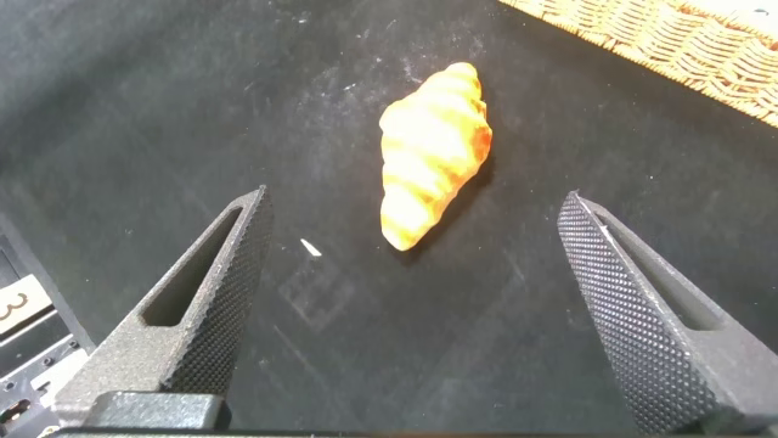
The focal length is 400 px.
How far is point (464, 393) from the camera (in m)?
0.263
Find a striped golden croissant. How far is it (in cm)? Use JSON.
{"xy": [435, 140], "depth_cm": 27.4}
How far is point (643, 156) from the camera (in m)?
0.277
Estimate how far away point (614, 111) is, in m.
0.292
